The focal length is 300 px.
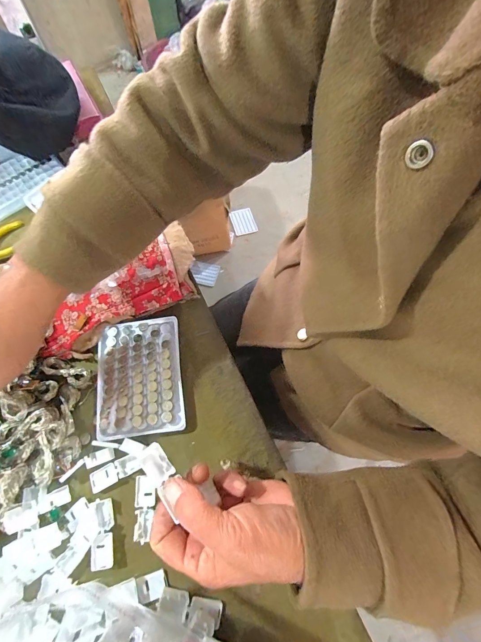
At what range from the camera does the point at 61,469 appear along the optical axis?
0.955ft

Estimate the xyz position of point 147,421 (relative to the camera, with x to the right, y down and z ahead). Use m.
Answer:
(-0.100, 0.106, 0.307)

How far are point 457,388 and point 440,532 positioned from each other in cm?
9.6

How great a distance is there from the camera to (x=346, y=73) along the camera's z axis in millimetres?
179

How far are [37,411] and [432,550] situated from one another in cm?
35.2

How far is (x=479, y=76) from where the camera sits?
11.9 cm

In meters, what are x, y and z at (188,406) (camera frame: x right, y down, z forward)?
(-0.060, 0.095, 0.325)

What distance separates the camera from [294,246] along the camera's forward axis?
1.468 ft

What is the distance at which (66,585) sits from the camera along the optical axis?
0.257 meters

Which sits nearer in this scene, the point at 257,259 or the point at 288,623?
the point at 288,623

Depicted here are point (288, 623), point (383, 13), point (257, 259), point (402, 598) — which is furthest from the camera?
point (257, 259)

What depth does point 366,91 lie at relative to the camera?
17.7 cm

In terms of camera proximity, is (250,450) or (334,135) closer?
(334,135)

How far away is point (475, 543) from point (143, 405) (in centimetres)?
28.4

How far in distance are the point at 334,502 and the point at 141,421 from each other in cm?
19.2

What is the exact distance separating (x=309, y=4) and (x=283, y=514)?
31.3cm

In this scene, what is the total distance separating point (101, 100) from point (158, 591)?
69.9 cm

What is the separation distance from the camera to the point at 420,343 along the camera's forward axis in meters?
0.223

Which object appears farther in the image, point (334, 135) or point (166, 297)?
point (166, 297)

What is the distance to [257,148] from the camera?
0.259 metres

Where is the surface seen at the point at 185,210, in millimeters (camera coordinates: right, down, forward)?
(-54, -102, 284)

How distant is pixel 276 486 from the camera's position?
0.795 ft

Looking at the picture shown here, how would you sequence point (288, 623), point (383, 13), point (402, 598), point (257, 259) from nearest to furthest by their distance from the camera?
1. point (383, 13)
2. point (402, 598)
3. point (288, 623)
4. point (257, 259)
